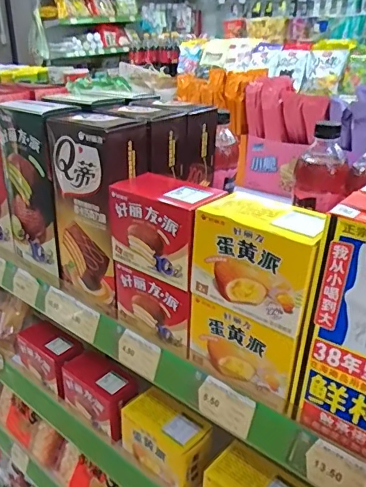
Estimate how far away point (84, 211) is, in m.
0.515
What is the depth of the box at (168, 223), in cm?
47.2
